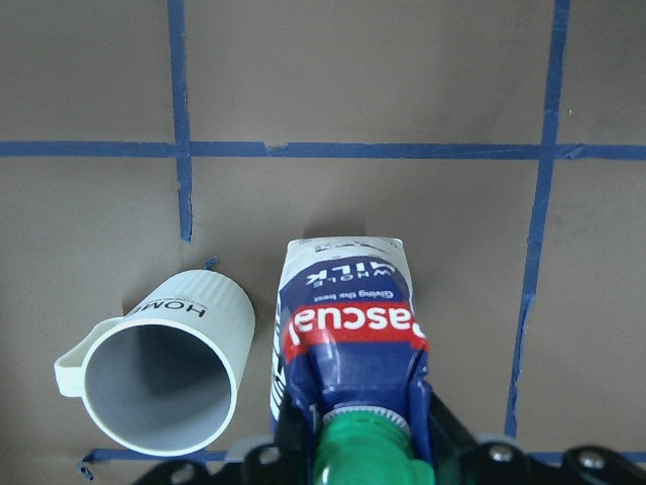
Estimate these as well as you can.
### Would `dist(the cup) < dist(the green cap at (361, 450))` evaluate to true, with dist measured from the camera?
no

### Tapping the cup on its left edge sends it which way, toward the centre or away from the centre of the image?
toward the centre

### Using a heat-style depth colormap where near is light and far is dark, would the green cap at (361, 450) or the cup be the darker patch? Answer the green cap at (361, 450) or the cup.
the cup

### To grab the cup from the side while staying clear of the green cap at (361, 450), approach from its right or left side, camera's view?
left

